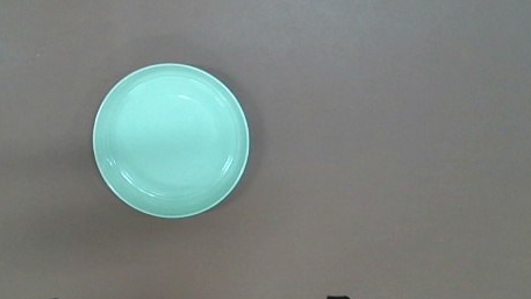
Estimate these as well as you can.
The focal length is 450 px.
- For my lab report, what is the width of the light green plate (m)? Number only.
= 0.197
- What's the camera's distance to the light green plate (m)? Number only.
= 0.592
